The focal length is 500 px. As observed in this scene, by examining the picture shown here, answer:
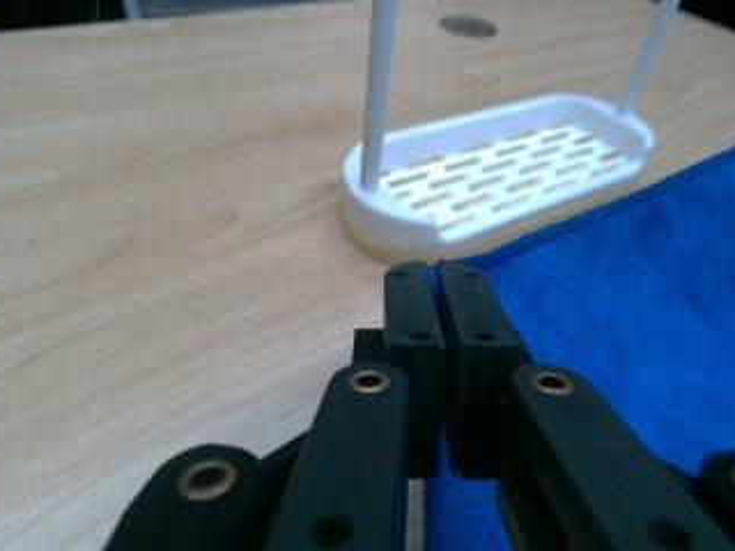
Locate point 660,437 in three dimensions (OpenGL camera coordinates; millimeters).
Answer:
(95, -53, -158)

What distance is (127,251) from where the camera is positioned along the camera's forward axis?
0.200 meters

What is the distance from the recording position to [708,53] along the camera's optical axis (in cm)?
41.7

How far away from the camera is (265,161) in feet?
0.824

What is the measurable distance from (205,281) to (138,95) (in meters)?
0.159

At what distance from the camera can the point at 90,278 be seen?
189 millimetres

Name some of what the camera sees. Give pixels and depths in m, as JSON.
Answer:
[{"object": "rack", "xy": [504, 173], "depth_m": 0.237}]

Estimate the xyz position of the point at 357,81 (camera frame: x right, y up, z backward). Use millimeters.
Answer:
(-7, 125, -323)

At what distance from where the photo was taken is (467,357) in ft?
0.258

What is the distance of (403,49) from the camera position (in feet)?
1.203

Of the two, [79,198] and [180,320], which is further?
[79,198]

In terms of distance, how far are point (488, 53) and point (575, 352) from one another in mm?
281

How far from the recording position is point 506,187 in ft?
0.749

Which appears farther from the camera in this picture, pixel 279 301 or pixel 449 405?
pixel 279 301

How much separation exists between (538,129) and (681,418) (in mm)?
167

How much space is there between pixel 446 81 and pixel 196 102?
0.161 metres

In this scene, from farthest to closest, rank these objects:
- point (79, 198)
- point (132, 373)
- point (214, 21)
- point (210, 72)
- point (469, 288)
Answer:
point (214, 21)
point (210, 72)
point (79, 198)
point (132, 373)
point (469, 288)

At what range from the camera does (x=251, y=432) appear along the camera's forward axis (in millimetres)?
151
